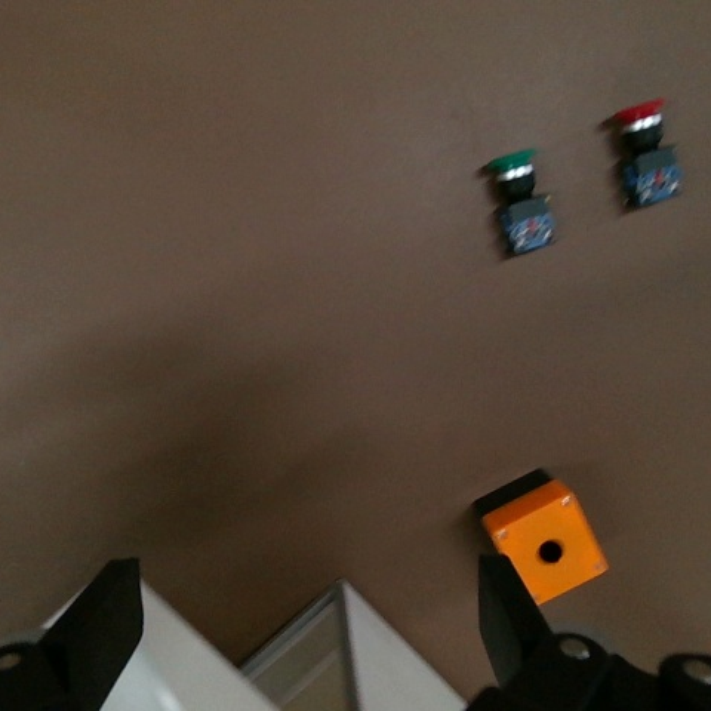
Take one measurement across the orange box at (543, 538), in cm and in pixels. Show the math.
Real size: about 8.6 cm
Edge pixels: (521, 495), (569, 590)
Size in the image = sqrt((569 - 521)^2 + (590 - 495)^2) = 106 px
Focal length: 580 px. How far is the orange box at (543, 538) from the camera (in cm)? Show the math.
Depth = focal length * real size / size in the image = 580 * 8.6 / 106 = 47.1 cm
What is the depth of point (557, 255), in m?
0.49
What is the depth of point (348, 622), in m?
0.46
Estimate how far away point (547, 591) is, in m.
0.48
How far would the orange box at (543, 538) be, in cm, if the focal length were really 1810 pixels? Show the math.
Depth = focal length * real size / size in the image = 1810 * 8.6 / 106 = 146.8 cm
